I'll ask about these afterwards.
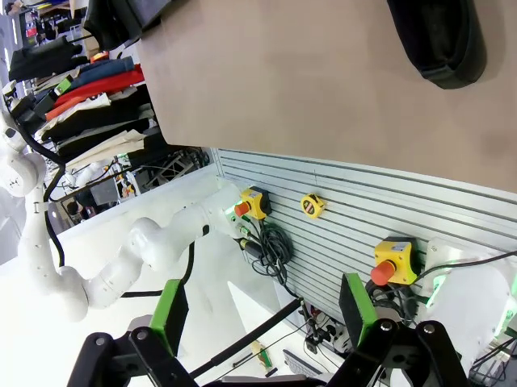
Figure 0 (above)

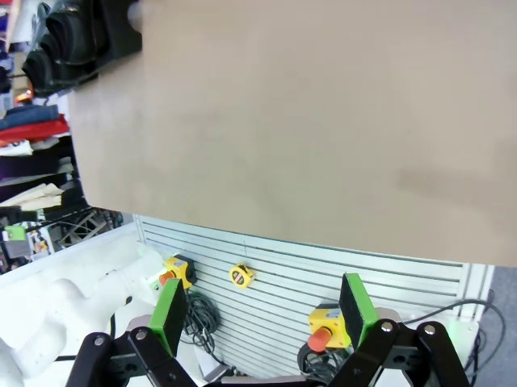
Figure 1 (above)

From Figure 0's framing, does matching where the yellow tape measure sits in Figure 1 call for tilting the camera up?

Yes.

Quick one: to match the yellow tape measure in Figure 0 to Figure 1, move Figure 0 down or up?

Down.

